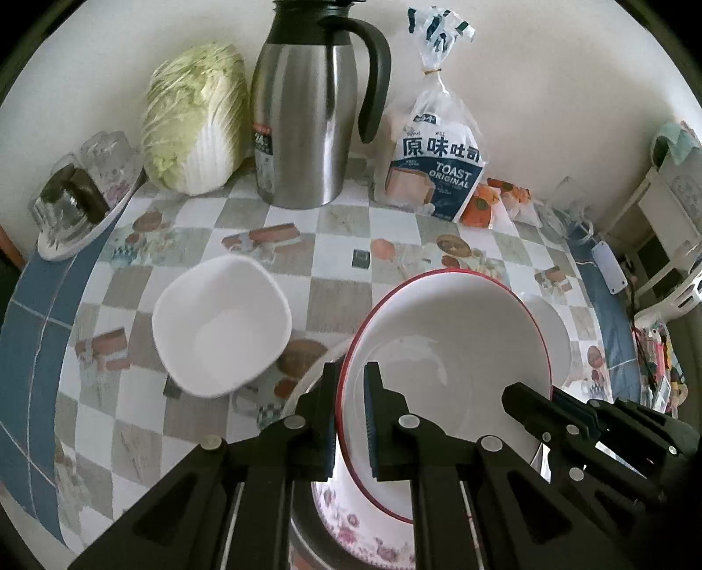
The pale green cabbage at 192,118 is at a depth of 201 mm.
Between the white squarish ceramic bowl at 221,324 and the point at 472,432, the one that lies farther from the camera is the white squarish ceramic bowl at 221,324.
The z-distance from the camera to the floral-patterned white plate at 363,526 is 146 mm.
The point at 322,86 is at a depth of 208 mm.
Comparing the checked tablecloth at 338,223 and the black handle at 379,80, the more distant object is the checked tablecloth.
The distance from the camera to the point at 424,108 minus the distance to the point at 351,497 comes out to 82 mm.
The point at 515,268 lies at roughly 341 mm from the camera.
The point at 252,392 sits 223 mm from the camera.
